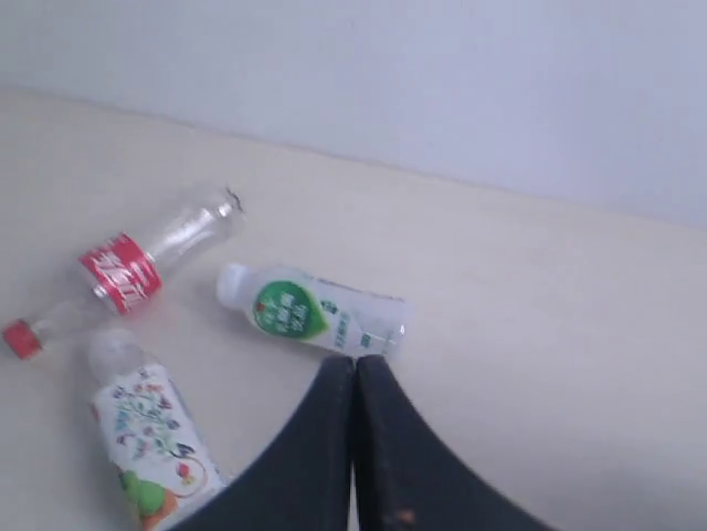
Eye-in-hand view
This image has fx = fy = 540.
Let me know the depth of the white green-labelled bottle near (x=308, y=311). Give it in cm.
Approx. 46.9cm
Between the spot at (x=23, y=440) and the colourful illustrated label near (x=150, y=438), which is at greater depth?
The spot at (x=23, y=440)
Need to know the nearer one: the spot at (x=587, y=426) or the spot at (x=440, y=120).
The spot at (x=587, y=426)
Say how much deeper the spot at (x=191, y=143) sits than the spot at (x=453, y=284). Give it in cm.
Approx. 14.2cm
Depth estimate for the spot at (x=172, y=95), please. Give it in cm.
Approx. 68.1cm
Camera distance of the spot at (x=232, y=95) (cm)?
Approx. 65.5cm
Distance between the spot at (x=587, y=426) and the colourful illustrated label near (x=150, y=438) please
Give it in cm.
Approx. 34.9cm
Using depth, how far is the spot at (x=453, y=284) from the white green-labelled bottle near (x=308, y=311) (cm)?
Approx. 16.9cm
